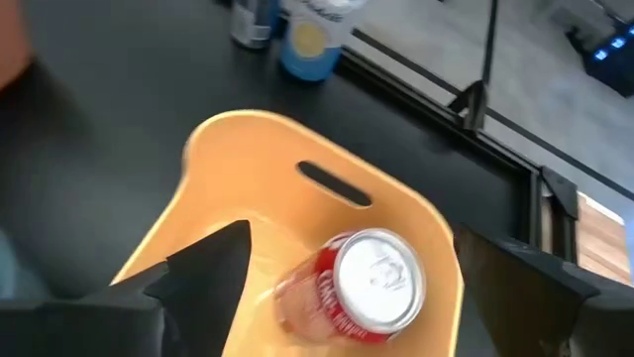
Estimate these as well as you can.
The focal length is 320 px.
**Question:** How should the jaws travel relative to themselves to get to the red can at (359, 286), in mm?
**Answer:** 9 mm right / 55 mm down / 43 mm forward

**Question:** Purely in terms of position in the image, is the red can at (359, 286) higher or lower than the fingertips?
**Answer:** lower

